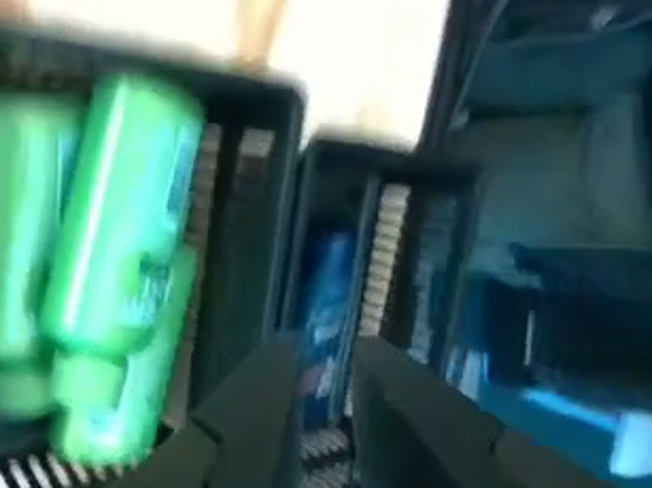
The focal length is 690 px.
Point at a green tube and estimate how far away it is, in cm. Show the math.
Position in the image: (143, 122)
Opposite edges: (79, 408), (155, 82)
Size in pixels = √((155 − 79)² + (408 − 82)²) = 335 px
Physical size ≈ 9.9 cm
Depth = focal length × physical size / size in pixels = 690 × 9.9 / 335 = 20.4 cm
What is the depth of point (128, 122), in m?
0.200
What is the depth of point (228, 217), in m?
0.247
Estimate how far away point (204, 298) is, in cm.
25.6
